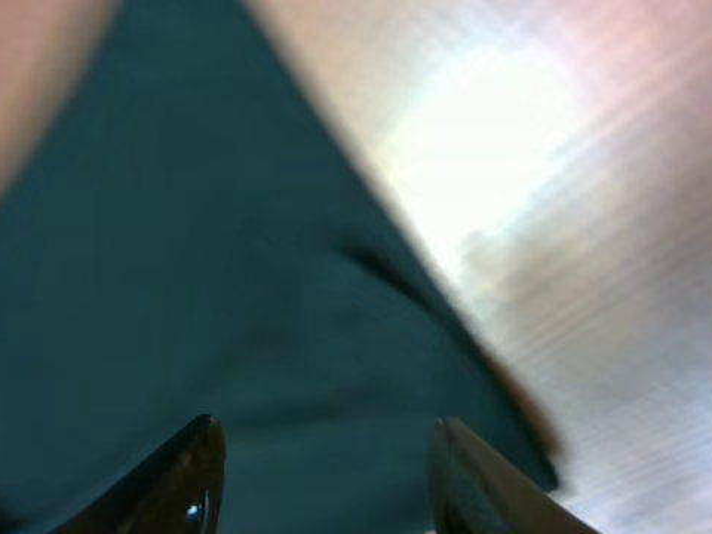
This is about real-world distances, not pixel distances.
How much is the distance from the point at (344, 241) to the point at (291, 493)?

The straight-line distance between the point at (344, 241) and the point at (291, 493) is 14.5 centimetres.

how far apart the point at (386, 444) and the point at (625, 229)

The actual distance between the point at (386, 444) and the point at (625, 229) is close to 14.0 centimetres.

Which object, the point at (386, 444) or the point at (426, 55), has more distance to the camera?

In terms of distance to the camera, between the point at (386, 444) and the point at (426, 55) the larger belongs to the point at (386, 444).

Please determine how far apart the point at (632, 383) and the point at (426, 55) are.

Straight-line distance, the point at (632, 383) to the point at (426, 55): 14.9 centimetres.

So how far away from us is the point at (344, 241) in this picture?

The distance from the camera to the point at (344, 241) comes out to 22.4 centimetres.

